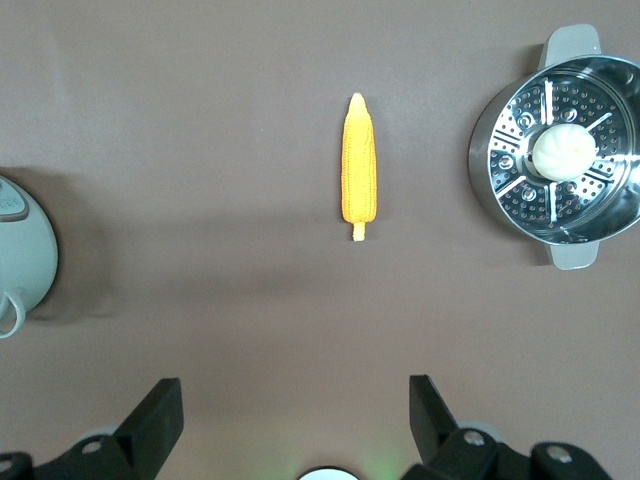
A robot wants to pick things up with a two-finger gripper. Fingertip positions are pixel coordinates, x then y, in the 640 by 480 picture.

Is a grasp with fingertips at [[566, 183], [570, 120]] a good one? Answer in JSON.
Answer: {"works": true}

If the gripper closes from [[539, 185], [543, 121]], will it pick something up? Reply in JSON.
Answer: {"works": false, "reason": "slips"}

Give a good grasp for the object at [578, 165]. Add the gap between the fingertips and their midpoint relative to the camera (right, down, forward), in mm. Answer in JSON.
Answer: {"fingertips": [[557, 185], [564, 120]], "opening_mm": 90, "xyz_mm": [339, -125, 544]}

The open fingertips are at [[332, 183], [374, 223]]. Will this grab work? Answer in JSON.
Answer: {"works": true}

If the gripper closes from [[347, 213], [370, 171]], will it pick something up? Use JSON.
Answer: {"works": false, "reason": "too_narrow"}

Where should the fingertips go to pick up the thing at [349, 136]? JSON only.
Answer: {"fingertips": [[335, 168], [380, 168]]}

